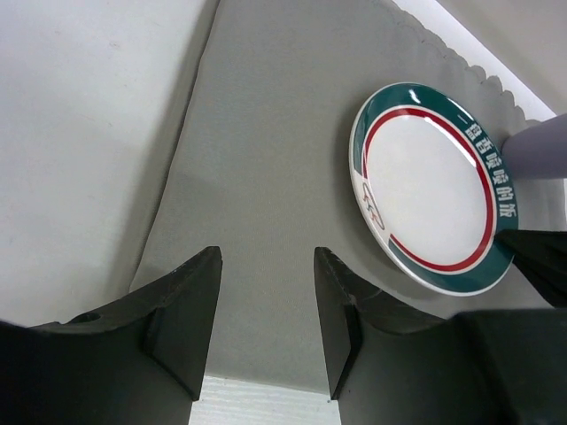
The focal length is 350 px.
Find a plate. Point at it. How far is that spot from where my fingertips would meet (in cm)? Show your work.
Where the fingertips would meet: pixel (272, 255), depth ~ 14.9 cm
Plate: pixel (435, 186), depth ~ 33.8 cm
Forward = object depth - fingertip depth = 33.8 - 14.9 = 18.9 cm
Right of the fingertips ~ 15.2 cm
Down from the fingertips ~ -4.7 cm
Total distance = sqrt(forward**2 + right**2 + down**2) = sqrt(18.9**2 + 15.2**2 + (-4.7)**2) = 24.7 cm
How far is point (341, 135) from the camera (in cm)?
29.3
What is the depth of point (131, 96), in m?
0.22
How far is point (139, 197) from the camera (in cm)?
20.6
